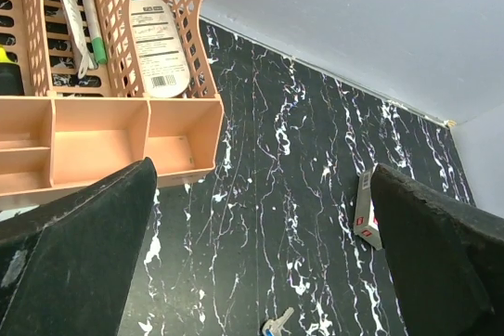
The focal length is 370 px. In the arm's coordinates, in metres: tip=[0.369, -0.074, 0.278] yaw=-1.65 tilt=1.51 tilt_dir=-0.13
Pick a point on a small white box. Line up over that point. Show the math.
Small white box: at (366, 227)
Going straight down, the gripper lands at: (95, 283)
Gap right in the image ~ 0.343 m
Gap up in the image ~ 0.114 m
Image right, in the arm's axes = (cos(yaw), sin(yaw)) = (cos(-1.65), sin(-1.65)) = (-0.079, -0.997)
Image up, in the arm's axes = (-sin(yaw), cos(yaw)) = (0.997, -0.079)
Move = gap right * image right + gap up * image up = 0.343 * (-0.079, -0.997) + 0.114 * (0.997, -0.079) = (0.087, -0.351) m
Goal = tip + move = (0.369, -0.074) + (0.087, -0.351) = (0.456, -0.425) m
Distance to move = sqrt(0.087**2 + (-0.351)**2) = 0.362 m
Lined up before moving (within 0.02 m)? 0.362 >= 0.02, so no
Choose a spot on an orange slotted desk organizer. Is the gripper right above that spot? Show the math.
Orange slotted desk organizer: at (45, 144)
Going straight down, the gripper lands at: (95, 283)
Gap right in the image ~ -0.079 m
Gap up in the image ~ 0.092 m
Image right, in the arm's axes = (cos(yaw), sin(yaw)) = (cos(-1.65), sin(-1.65)) = (-0.079, -0.997)
Image up, in the arm's axes = (-sin(yaw), cos(yaw)) = (0.997, -0.079)
Move = gap right * image right + gap up * image up = -0.079 * (-0.079, -0.997) + 0.092 * (0.997, -0.079) = (0.098, 0.071) m
Goal = tip + move = (0.369, -0.074) + (0.098, 0.071) = (0.467, -0.003) m
Distance to move = sqrt(0.098**2 + 0.071**2) = 0.121 m
Lined up (within 0.02 m)? 0.121 >= 0.02, so no
